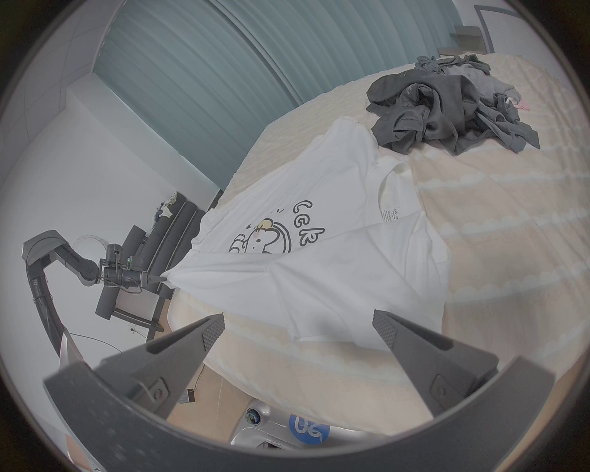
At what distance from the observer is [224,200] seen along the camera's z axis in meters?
0.660

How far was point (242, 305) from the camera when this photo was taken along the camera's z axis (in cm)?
24.2

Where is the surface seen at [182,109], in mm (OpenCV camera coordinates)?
(-1216, -1370, 1203)

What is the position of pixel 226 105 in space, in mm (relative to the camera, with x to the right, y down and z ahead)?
(-681, -1301, 1223)

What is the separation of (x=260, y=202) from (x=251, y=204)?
0.132 feet

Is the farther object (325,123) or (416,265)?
(325,123)

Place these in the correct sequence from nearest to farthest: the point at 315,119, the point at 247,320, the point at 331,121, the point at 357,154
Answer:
the point at 247,320 → the point at 357,154 → the point at 331,121 → the point at 315,119

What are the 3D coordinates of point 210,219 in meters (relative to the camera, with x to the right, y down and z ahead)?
(-0.343, -0.070, 0.596)

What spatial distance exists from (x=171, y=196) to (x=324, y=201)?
212.9 centimetres

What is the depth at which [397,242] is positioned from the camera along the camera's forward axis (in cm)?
15.3

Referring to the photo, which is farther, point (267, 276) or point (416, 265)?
point (267, 276)

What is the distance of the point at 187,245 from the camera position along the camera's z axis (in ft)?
5.587

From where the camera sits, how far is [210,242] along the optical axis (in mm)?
472

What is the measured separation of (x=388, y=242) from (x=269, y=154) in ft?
2.104

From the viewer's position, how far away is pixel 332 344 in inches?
6.02

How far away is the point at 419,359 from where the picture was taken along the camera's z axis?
4.8cm

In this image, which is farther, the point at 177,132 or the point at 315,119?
the point at 177,132

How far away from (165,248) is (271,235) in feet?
5.960

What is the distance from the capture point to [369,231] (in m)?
0.183

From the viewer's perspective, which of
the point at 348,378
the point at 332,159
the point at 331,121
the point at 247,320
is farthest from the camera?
the point at 331,121

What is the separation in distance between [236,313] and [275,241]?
0.474 ft

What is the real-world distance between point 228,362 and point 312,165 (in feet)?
1.449

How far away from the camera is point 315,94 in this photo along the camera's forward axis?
1.066 meters
